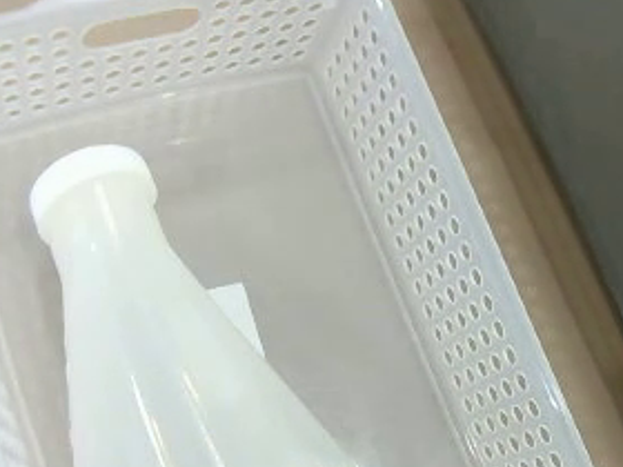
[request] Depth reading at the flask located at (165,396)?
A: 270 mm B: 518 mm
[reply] A
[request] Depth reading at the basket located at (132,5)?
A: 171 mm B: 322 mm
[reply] B
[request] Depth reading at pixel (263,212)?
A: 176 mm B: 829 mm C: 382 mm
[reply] C
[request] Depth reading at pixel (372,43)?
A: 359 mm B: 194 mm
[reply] A
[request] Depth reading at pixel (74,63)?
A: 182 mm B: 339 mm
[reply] B
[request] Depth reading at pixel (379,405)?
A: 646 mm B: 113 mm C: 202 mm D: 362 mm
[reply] D
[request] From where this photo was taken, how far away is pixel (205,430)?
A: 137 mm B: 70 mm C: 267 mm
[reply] C
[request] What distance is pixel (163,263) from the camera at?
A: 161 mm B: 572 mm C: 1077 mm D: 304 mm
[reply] D
